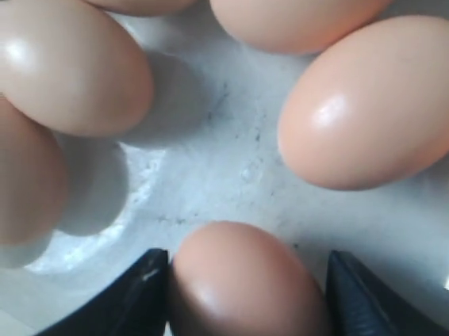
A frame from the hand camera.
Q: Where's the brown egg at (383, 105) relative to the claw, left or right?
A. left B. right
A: B
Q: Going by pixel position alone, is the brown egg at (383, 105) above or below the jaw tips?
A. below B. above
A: B
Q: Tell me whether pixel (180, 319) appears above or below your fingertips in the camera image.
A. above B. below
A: B
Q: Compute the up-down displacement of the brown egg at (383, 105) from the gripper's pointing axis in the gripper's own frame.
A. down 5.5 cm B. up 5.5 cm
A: B
